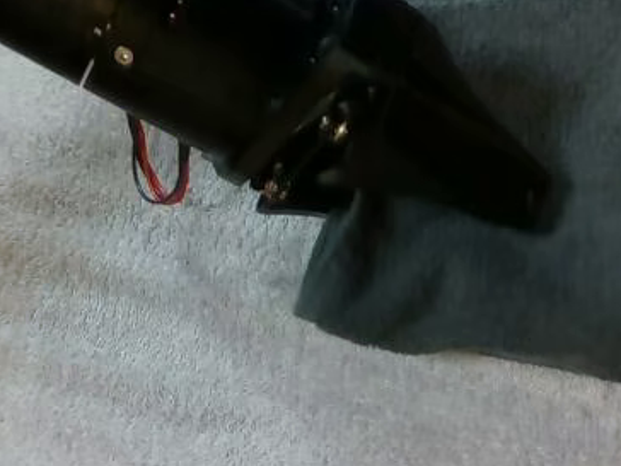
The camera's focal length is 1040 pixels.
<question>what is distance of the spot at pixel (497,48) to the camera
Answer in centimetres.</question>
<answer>39.1 centimetres</answer>
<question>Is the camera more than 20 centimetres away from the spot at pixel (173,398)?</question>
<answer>yes</answer>
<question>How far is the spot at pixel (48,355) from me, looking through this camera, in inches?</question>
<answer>19.0 inches</answer>
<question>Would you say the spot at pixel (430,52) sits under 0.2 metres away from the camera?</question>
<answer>no</answer>
